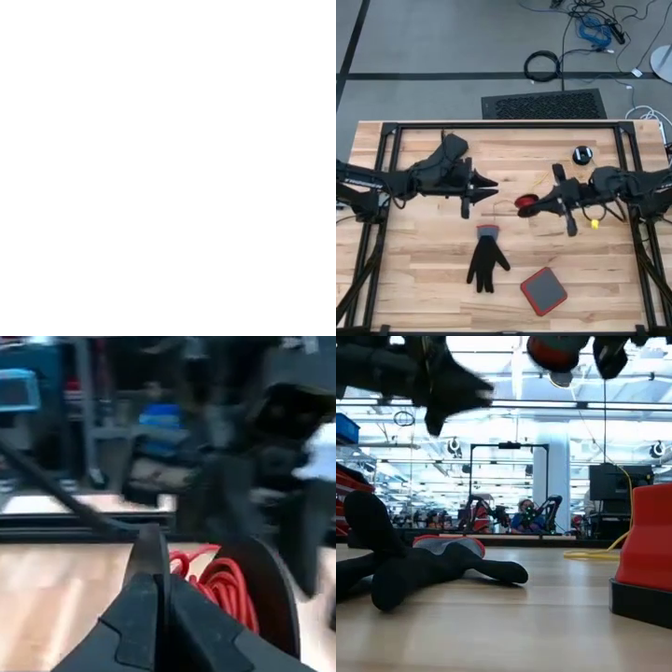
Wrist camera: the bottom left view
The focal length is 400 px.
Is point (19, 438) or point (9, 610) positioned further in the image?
point (19, 438)

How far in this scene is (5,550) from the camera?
2.073 feet

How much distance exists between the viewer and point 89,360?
2.278 meters

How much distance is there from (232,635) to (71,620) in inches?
17.95

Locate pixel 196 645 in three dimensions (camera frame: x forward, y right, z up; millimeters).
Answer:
(72, 5, -25)

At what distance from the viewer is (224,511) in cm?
25.3

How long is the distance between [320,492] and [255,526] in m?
0.055

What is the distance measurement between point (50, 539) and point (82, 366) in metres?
1.840

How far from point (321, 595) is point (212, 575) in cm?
43.8

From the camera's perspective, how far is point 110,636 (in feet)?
0.223

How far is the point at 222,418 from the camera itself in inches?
11.68

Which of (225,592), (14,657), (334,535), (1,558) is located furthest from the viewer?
(1,558)

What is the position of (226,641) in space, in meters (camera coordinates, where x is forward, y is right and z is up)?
(0.069, 0.010, -0.024)

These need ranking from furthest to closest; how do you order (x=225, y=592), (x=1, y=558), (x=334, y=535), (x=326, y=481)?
(x=1, y=558) > (x=334, y=535) > (x=326, y=481) > (x=225, y=592)

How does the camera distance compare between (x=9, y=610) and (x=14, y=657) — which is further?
(x=9, y=610)

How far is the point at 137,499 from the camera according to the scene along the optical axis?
27.8 centimetres

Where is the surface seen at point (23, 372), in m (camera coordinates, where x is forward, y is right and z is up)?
(2.099, -0.778, 0.701)

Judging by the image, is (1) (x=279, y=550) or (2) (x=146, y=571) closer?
(2) (x=146, y=571)

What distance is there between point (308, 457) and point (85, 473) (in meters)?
2.342

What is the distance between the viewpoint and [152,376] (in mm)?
3140

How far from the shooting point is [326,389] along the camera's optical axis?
0.244 meters

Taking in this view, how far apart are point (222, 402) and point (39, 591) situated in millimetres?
371

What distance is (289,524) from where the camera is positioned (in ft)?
0.863
